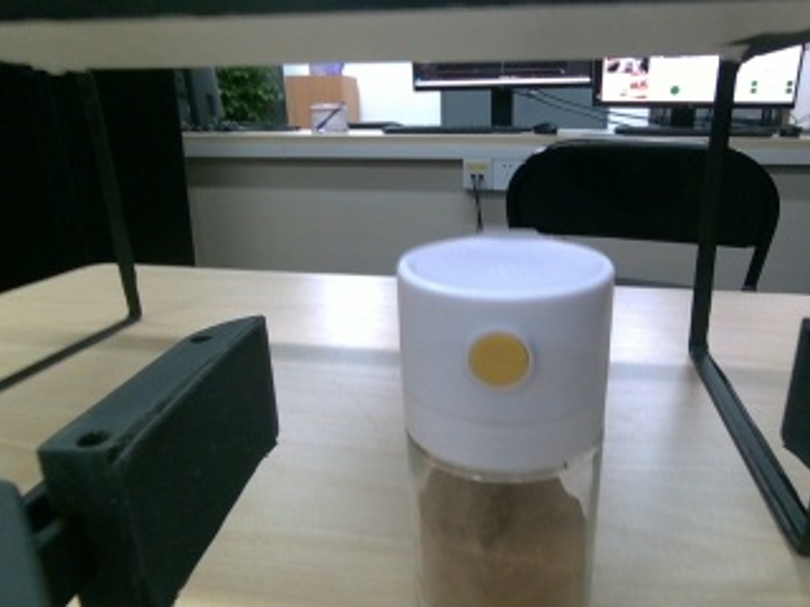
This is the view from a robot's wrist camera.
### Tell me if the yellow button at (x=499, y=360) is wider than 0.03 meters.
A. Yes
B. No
B.

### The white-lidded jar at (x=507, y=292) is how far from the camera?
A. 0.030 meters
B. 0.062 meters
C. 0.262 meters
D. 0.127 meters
D.

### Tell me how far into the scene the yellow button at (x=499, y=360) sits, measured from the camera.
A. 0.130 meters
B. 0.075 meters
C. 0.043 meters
A.

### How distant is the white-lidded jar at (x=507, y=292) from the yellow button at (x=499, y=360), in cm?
1.6 centimeters

